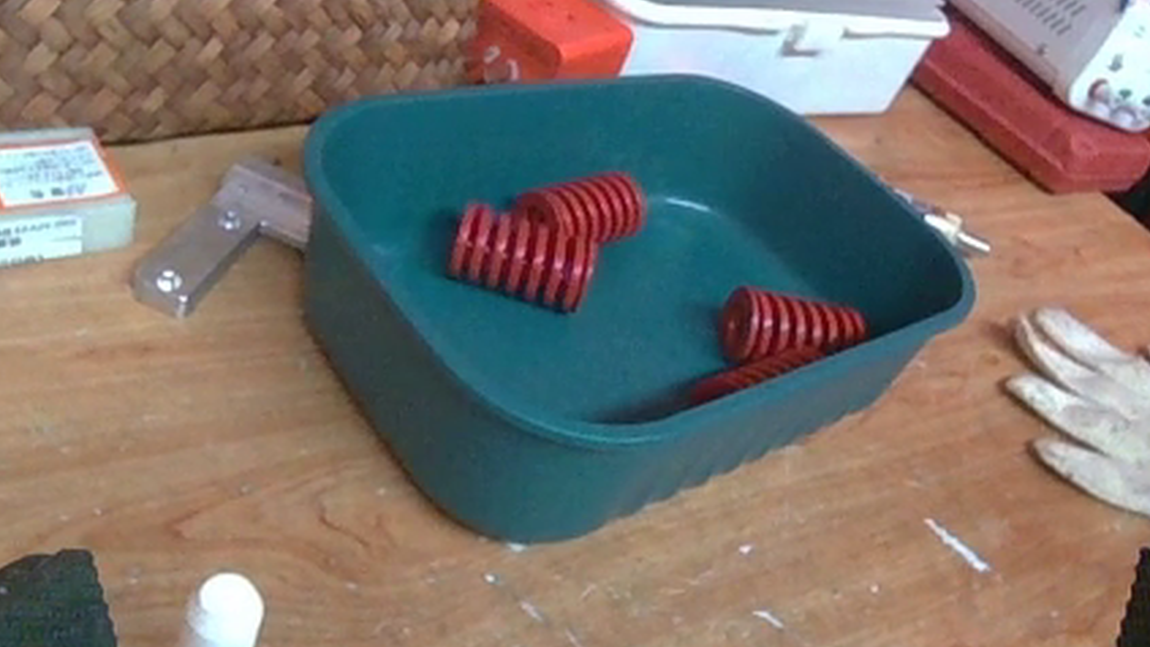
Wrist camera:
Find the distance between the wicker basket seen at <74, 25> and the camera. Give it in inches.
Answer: 13.8 in.
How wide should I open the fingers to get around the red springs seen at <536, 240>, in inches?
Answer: 1.1 in.
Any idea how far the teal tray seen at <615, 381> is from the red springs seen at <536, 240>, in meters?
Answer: 0.059 m.
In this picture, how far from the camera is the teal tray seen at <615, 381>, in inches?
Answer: 15.3 in.
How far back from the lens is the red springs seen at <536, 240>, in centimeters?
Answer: 39.4 cm.
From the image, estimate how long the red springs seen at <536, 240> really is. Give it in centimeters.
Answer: 5.2 cm.
